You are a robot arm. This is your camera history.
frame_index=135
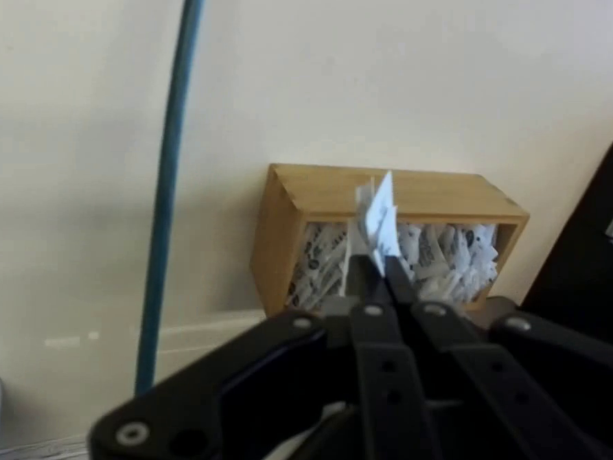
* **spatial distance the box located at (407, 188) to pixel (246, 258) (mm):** 127
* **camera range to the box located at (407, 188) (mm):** 358
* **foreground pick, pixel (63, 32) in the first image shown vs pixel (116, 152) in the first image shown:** pixel (63, 32) in the first image shown
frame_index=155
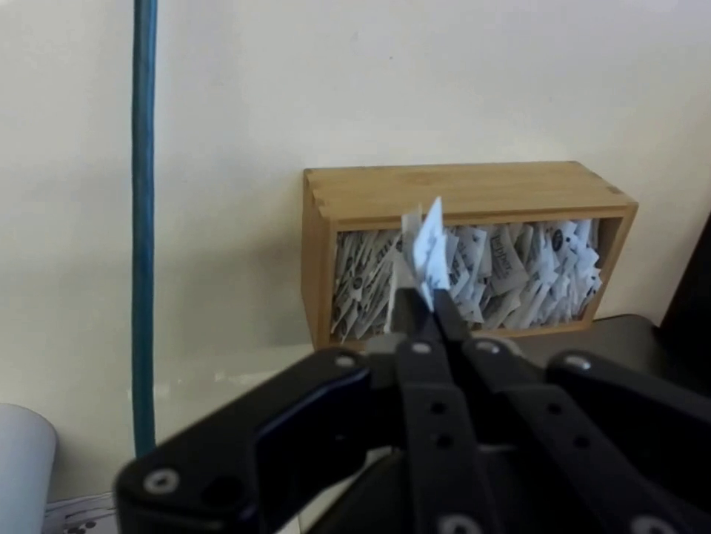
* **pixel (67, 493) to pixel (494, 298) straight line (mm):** 357
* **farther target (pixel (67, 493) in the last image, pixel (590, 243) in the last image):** pixel (67, 493) in the last image
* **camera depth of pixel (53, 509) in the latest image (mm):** 415
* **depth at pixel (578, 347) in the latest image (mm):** 430
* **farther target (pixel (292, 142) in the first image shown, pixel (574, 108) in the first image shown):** pixel (574, 108) in the first image shown
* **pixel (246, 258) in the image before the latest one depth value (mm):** 374
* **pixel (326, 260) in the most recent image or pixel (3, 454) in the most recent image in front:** pixel (326, 260) in the most recent image
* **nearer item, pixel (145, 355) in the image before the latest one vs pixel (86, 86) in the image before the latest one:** pixel (145, 355) in the image before the latest one
